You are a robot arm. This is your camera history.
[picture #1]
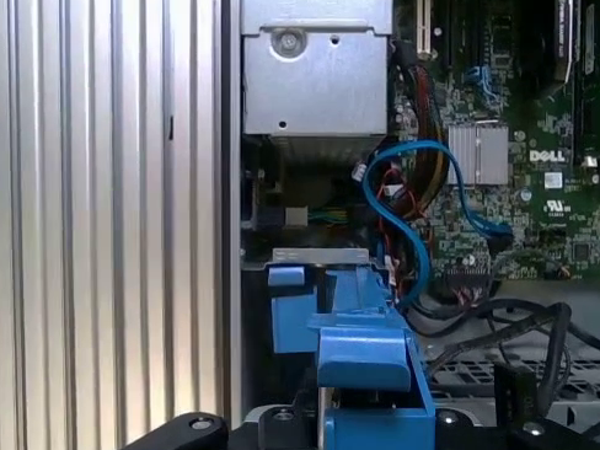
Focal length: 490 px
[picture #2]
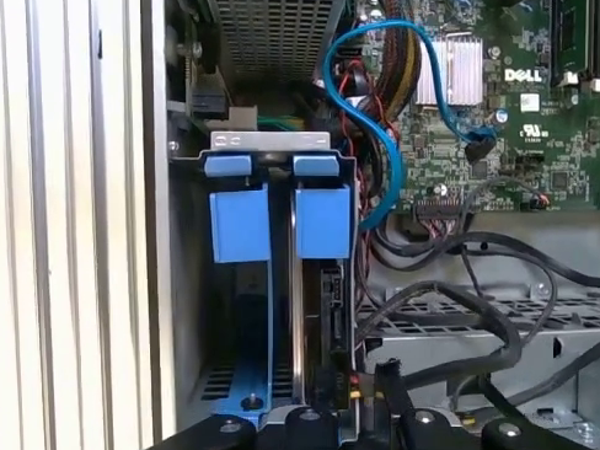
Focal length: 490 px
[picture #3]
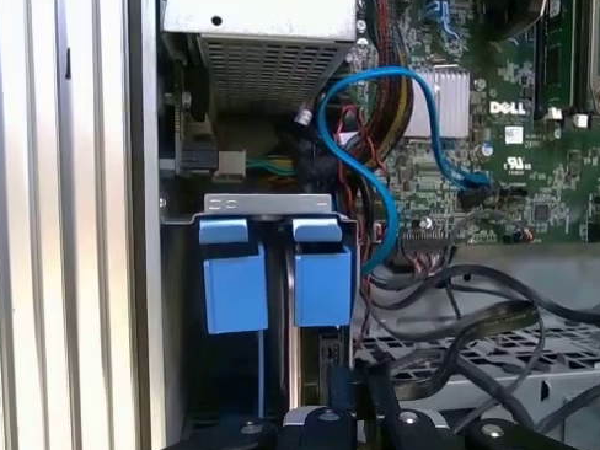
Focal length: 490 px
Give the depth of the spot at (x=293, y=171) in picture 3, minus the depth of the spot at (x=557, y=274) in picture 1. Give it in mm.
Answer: -101 millimeters
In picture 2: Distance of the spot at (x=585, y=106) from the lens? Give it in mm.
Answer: 327 millimeters
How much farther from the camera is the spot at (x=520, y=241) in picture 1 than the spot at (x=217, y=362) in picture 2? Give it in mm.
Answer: 76 millimeters
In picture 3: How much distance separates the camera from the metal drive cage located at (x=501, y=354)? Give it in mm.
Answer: 281 millimeters
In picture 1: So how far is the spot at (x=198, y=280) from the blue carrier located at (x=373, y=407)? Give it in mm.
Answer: 287 millimeters
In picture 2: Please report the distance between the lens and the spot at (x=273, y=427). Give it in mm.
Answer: 112 millimeters
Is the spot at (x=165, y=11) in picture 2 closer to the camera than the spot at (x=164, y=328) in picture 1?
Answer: Yes
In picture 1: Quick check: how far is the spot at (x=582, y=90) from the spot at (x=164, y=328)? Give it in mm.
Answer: 356 millimeters
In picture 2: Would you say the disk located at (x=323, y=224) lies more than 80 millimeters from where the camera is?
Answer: Yes
